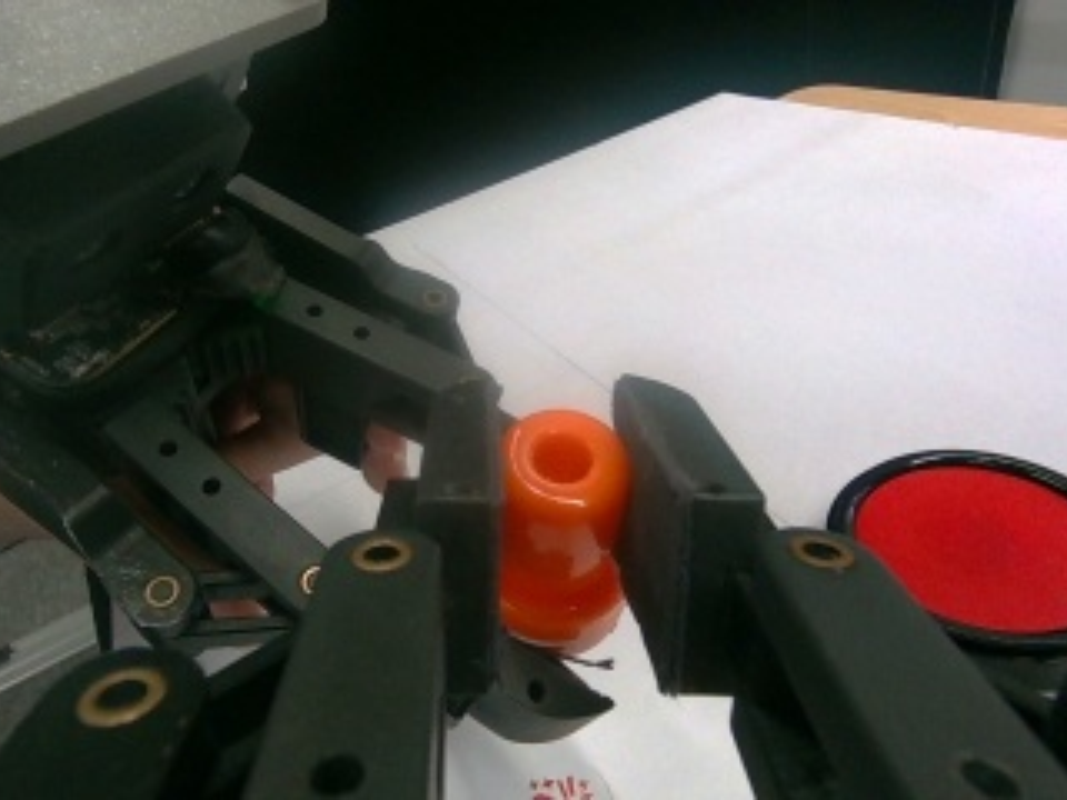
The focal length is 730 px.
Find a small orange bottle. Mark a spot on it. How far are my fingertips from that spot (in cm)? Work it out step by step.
Where the fingertips would meet: at (549, 441), depth ~ 11.2 cm
Small orange bottle: at (565, 455), depth ~ 10.0 cm
Ahead = object depth - fingertip depth = 10.0 - 11.2 = -1.2 cm
Right of the fingertips ~ 0.1 cm
Down from the fingertips ~ 0.1 cm
Distance = sqrt(ahead**2 + right**2 + down**2) = sqrt((-1.2)**2 + 0.1**2 + 0.1**2) = 1.2 cm
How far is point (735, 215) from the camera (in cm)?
39.2
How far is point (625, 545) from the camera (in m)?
0.095
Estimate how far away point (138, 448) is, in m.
0.128
